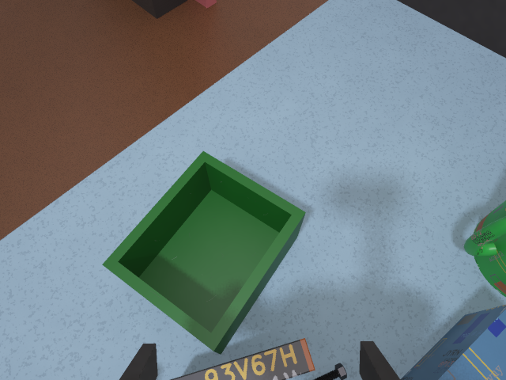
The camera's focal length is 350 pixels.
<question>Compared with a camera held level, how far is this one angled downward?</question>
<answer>roughly 63 degrees</answer>
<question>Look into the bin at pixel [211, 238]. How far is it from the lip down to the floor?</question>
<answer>roughly 0.049m</answer>
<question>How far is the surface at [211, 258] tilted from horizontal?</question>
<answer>roughly 0 degrees</answer>
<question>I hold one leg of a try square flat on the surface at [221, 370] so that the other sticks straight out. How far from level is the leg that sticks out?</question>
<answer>roughly 90 degrees</answer>
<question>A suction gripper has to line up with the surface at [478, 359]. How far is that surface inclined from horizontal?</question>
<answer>roughly 0 degrees</answer>
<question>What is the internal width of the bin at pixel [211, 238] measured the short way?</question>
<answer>roughly 0.082m</answer>
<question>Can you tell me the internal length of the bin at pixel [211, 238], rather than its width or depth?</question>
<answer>roughly 0.099m</answer>
